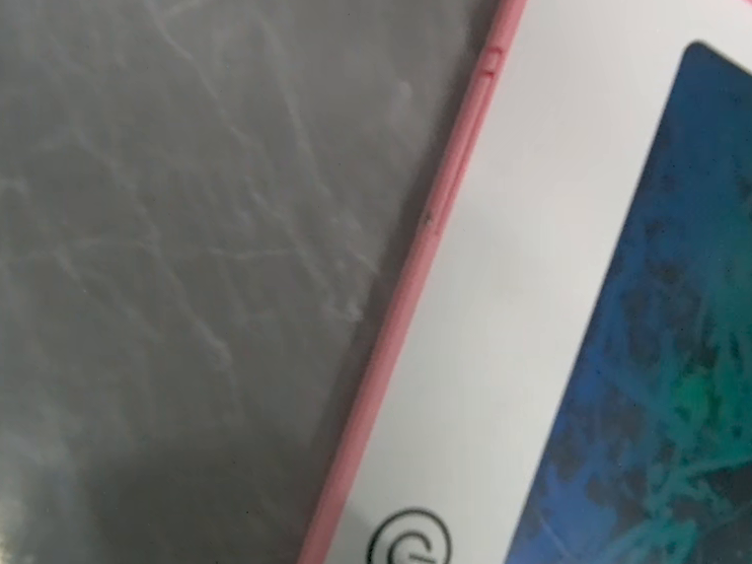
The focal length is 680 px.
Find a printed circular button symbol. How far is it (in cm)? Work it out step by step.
Pixel: (407, 557)
Edge pixels: (367, 554), (449, 554)
Size in the image = 449 − 367 = 82 px
True size ≈ 1.2 cm
Depth = focal length × true size ÷ size in the image = 680 × 1.2 ÷ 82 = 10.0 cm
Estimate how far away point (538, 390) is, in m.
0.103
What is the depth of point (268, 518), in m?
0.094
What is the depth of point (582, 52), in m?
0.102
